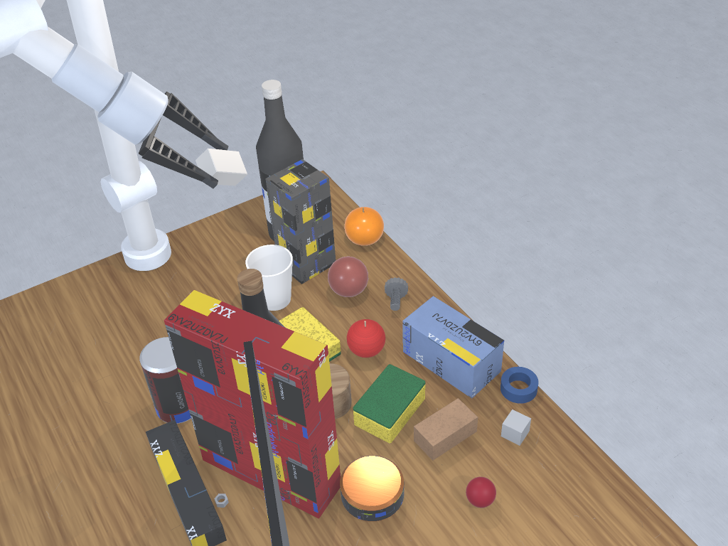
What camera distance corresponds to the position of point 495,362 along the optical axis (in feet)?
4.347

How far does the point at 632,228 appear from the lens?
2.838 m

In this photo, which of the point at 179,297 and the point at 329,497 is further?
the point at 179,297

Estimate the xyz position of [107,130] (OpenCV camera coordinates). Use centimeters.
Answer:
(-38.6, -21.5, 135.7)

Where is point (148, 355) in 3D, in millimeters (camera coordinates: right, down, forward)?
(-297, 115, 1246)

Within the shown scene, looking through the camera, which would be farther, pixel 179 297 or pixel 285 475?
pixel 179 297

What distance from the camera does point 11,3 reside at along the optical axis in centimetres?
99.4

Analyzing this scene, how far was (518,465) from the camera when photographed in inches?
48.74

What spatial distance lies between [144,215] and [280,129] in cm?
27.1

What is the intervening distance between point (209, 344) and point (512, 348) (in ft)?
5.160

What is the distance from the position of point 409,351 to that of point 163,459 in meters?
0.400

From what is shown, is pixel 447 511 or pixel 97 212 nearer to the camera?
pixel 447 511

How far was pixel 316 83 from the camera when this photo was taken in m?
3.526

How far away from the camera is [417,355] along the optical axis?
1.369 meters

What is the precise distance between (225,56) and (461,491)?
2.845 m

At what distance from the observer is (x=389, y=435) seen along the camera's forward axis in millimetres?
1258

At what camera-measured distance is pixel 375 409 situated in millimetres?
1266
